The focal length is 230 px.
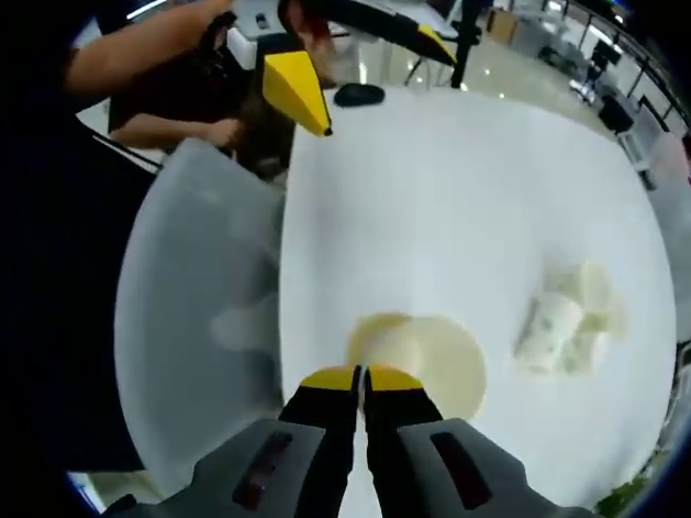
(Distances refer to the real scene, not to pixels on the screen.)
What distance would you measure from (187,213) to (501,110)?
61.3cm

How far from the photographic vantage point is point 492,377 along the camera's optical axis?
0.694 ft

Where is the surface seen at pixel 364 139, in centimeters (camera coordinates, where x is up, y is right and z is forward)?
(19.7, 2.9, 34.7)

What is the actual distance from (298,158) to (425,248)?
0.241 metres

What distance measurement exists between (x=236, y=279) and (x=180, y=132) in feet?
1.618

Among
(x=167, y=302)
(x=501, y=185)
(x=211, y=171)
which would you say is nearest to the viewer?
(x=167, y=302)

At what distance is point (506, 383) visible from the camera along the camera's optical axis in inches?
8.07

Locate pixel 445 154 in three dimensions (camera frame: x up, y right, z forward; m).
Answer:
(0.168, 0.158, 0.321)

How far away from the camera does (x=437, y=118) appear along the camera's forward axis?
35.3 cm

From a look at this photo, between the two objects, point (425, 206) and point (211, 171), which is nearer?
point (211, 171)

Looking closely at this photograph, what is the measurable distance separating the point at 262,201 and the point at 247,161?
0.469 metres

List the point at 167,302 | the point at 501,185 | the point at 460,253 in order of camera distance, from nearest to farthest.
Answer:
the point at 167,302
the point at 460,253
the point at 501,185

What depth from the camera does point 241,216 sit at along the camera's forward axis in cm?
27.3

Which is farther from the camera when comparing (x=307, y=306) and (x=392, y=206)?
(x=392, y=206)

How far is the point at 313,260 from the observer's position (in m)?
0.287

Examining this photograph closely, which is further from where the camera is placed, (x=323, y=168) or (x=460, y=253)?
(x=323, y=168)

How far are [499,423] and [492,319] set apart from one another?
0.143 metres

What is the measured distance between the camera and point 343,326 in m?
0.256

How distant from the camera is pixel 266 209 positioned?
30.9cm

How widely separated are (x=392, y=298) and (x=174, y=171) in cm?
28.7

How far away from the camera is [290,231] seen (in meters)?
0.304

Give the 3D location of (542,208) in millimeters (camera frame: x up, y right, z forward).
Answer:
(85, 319, 273)

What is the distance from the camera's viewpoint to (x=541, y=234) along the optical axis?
26.0 cm
